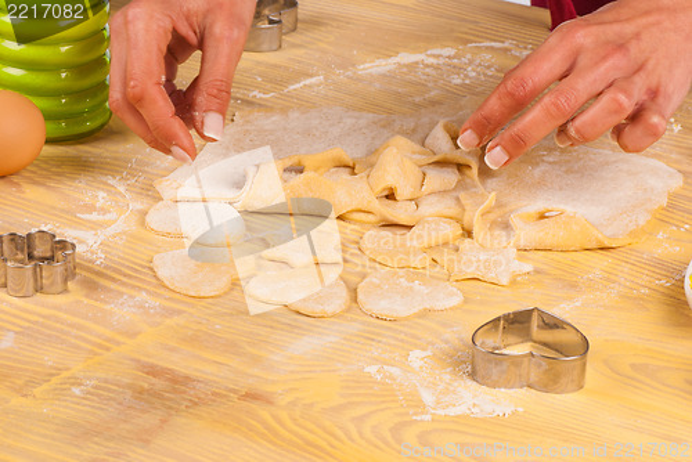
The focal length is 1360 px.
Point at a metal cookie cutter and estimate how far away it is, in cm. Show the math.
Location: (529, 353)
Edges: (474, 347), (586, 357)
Span in pixels = sqrt((586 - 474)^2 + (357 - 347)^2) = 112 px
Physical span: about 5.5 cm
Depth = focal length * physical span / span in pixels = 1360 * 5.5 / 112 = 66.8 cm
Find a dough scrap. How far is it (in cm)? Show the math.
Location: (433, 154)
Edges: (164, 179), (662, 204)
Span in pixels = sqrt((662 - 164)^2 + (204 - 179)^2) = 499 px
Physical span: about 30.2 cm
Depth = focal length * physical span / span in pixels = 1360 * 30.2 / 499 = 82.3 cm
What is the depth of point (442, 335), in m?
0.70
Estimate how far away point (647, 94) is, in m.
0.80
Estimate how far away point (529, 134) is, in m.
0.77
